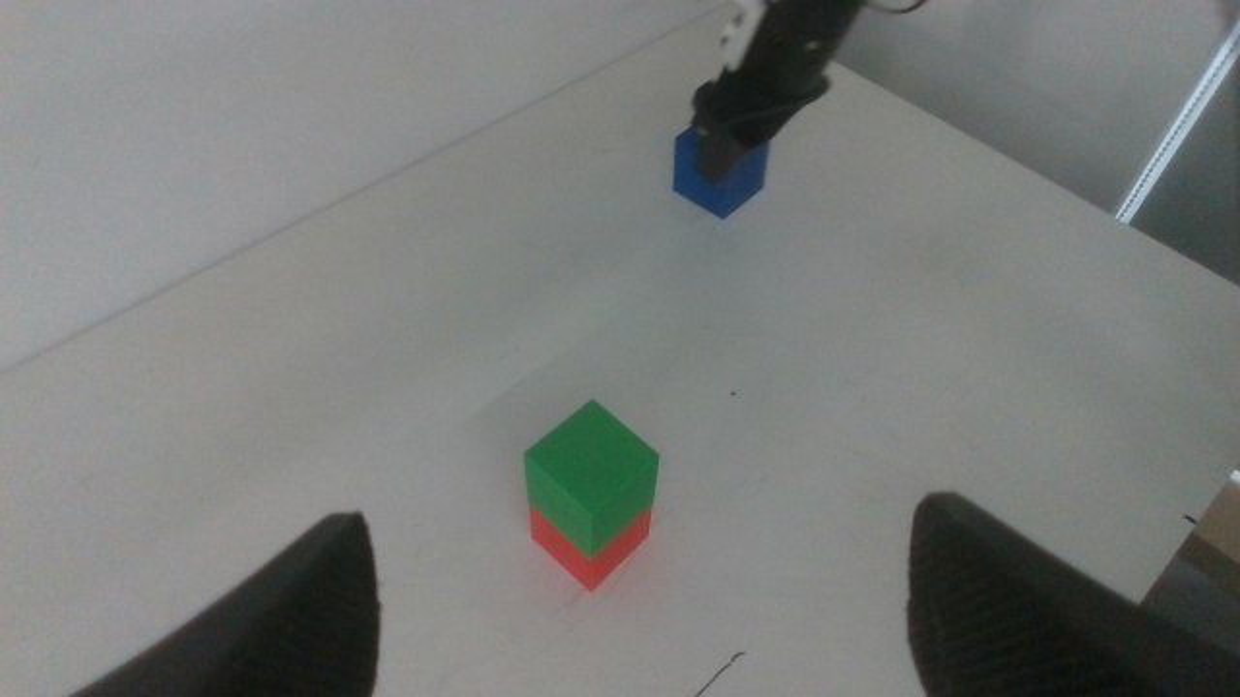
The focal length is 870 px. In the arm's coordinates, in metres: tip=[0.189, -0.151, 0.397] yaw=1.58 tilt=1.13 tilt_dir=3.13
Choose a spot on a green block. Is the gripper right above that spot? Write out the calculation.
Green block: at (591, 465)
Where the gripper would land: below the picture
Error right in the picture ≈ -0.016 m
Error up in the picture ≈ 0.197 m
Picture right, in the arm's axes = (cos(yaw), sin(yaw)) = (cos(1.58), sin(1.58)) = (-0.009, 1.000)
Picture up, in the arm's axes = (-sin(yaw), cos(yaw)) = (-1.000, -0.009)
Move = error right · picture right + error up · picture up = -0.016 · (-0.009, 1.000) + 0.197 · (-1.000, -0.009) = (-0.197, -0.018) m
Target = tip + move = (0.189, -0.151) + (-0.197, -0.018) = (-0.008, -0.169) m
Length of the move = √((-0.197)² + (-0.018)²) = 0.198 m
Lined up (within 0.02 m)? 0.198 ≥ 0.02, so no
